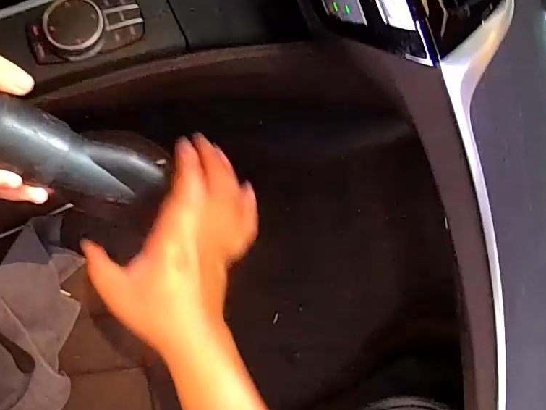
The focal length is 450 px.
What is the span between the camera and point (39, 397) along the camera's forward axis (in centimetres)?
44.2

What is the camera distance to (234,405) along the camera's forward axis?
0.31 metres

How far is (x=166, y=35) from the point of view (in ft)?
1.30

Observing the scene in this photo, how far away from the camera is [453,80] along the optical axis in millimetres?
310

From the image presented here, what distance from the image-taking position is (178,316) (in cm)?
30.8

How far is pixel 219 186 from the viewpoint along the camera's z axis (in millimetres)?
328

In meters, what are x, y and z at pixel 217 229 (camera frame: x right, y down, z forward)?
(-0.042, 0.018, 0.333)

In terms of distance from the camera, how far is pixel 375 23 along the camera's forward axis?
0.34 meters

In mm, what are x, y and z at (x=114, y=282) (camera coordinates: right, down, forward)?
(-118, 58, 316)

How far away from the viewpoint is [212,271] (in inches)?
13.02

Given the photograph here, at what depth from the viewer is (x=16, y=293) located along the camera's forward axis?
1.378 ft
